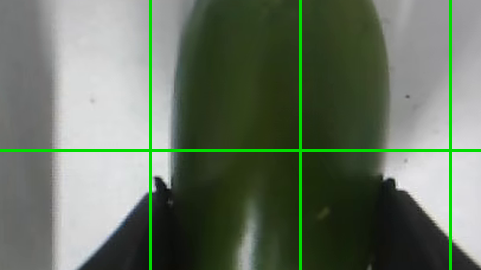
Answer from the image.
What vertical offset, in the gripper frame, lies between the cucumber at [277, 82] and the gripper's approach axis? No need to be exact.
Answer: Offset is 4 centimeters up.
